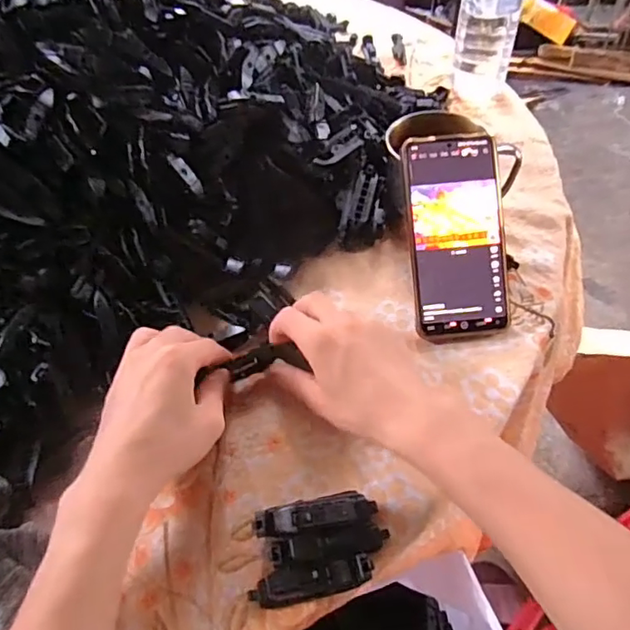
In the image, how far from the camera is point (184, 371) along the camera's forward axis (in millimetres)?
351

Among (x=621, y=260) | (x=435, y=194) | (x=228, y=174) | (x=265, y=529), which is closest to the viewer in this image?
(x=265, y=529)

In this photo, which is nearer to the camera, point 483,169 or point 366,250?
point 483,169

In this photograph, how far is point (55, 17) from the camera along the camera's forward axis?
0.49 meters

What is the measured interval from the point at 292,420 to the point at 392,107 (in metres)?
0.40

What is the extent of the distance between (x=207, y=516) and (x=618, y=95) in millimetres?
2104

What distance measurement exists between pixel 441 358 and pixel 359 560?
174 millimetres

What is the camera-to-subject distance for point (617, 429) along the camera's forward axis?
2.903 ft

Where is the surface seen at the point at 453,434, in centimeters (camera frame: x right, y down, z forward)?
(8.6, 7.5, 33.4)

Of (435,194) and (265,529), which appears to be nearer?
(265,529)

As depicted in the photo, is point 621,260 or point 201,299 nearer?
point 201,299

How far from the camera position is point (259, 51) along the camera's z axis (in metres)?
0.51

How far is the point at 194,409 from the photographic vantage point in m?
0.35

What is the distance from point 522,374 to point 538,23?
203.8 cm

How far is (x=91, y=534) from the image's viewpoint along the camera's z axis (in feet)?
0.98

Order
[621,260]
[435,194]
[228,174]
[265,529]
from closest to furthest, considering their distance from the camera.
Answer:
[265,529]
[435,194]
[228,174]
[621,260]

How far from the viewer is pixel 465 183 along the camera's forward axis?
1.433 feet

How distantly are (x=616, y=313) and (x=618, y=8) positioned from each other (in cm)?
126.2

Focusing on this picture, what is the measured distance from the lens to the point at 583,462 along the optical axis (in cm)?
110.9

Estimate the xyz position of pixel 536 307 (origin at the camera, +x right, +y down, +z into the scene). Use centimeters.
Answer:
(19.3, -0.6, 46.6)

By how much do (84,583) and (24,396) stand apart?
15.2 cm

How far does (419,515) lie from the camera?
361 mm

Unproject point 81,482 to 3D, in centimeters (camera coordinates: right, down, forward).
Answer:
(-13.9, 10.0, 31.8)
